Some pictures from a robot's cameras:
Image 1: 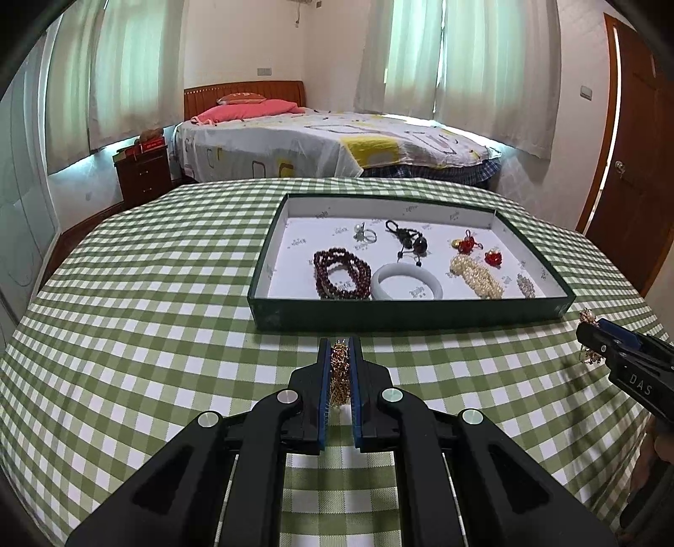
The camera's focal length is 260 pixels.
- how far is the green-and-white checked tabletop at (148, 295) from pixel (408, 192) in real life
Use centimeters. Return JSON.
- {"result_cm": 43.2}
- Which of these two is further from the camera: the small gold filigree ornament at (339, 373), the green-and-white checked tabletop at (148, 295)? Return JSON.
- {"result": "green-and-white checked tabletop"}
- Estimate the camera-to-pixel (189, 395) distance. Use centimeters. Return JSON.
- {"result_cm": 14.6}
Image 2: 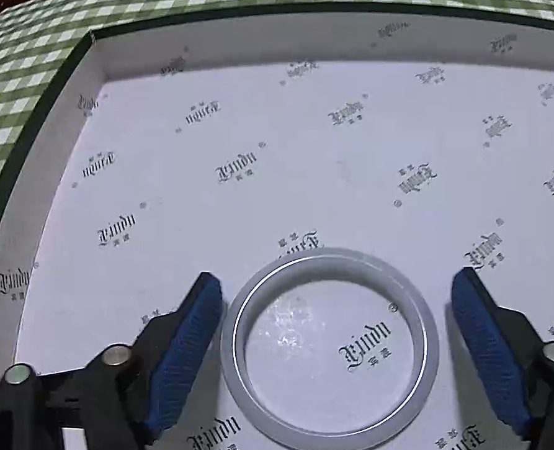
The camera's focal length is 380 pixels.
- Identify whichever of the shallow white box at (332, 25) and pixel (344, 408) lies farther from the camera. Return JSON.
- {"result": "shallow white box at (332, 25)"}
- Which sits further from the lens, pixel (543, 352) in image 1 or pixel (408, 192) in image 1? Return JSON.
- {"result": "pixel (408, 192) in image 1"}
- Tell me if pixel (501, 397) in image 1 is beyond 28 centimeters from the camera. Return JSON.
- {"result": false}
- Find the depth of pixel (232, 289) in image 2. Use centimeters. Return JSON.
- {"result_cm": 13.6}
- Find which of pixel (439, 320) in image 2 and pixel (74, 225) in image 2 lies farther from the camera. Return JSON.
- {"result": "pixel (74, 225) in image 2"}
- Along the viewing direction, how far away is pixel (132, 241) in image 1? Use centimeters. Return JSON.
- {"result_cm": 30.0}
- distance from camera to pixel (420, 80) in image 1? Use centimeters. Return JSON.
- {"result_cm": 142.3}
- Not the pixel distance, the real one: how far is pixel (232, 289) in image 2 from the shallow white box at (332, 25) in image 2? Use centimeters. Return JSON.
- {"result_cm": 14.5}
